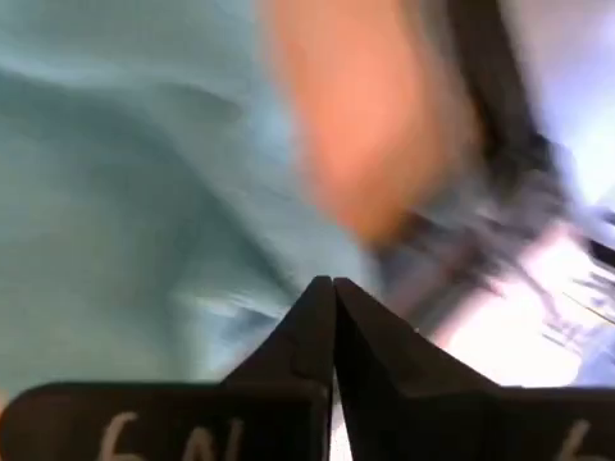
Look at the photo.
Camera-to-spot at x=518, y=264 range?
Roughly 26.1 centimetres.
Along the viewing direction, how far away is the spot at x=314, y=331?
Roughly 7.3 centimetres.
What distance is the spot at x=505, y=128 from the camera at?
Roughly 20.9 centimetres.
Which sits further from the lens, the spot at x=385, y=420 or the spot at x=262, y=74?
The spot at x=262, y=74.
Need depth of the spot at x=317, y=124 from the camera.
Roughly 16.2 centimetres.
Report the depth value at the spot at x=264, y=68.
Roughly 14.2 centimetres.
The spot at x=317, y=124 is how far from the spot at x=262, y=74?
Roughly 3.0 centimetres.
